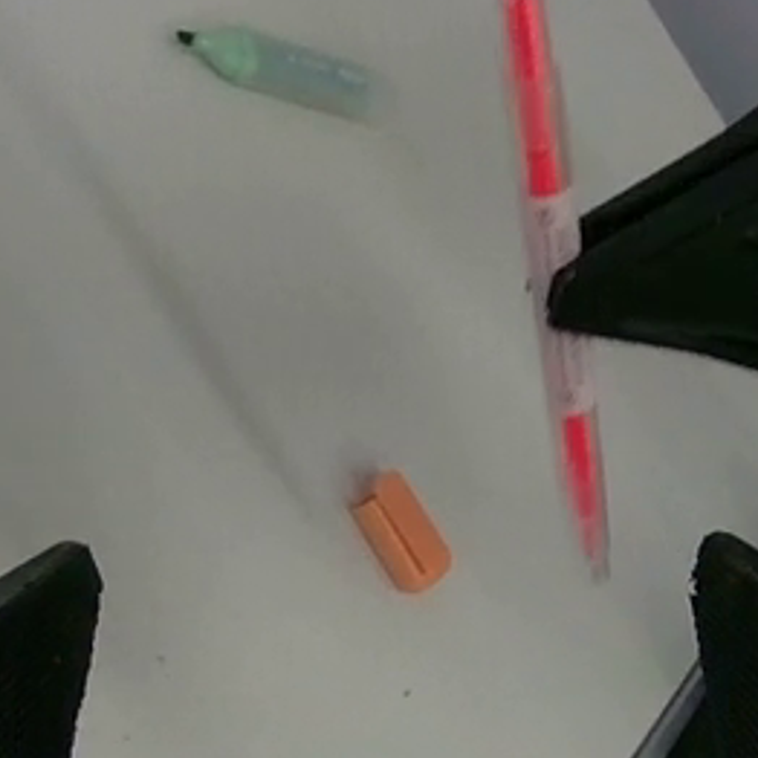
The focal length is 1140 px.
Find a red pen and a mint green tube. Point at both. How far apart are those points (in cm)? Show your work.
Red pen: pixel (551, 227), depth ≈ 19.7 cm
Mint green tube: pixel (256, 62), depth ≈ 44.7 cm
Offset across the image ≈ 13.6 cm
Depth offset = 44.7 - 19.7 = 25.0 cm
Total distance = sqrt(offset across the image^2 + depth offset^2) = sqrt(13.6^2 + 25.0^2) = 28.5 cm
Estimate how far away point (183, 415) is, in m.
0.392
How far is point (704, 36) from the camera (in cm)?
72.3
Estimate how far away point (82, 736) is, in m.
0.338
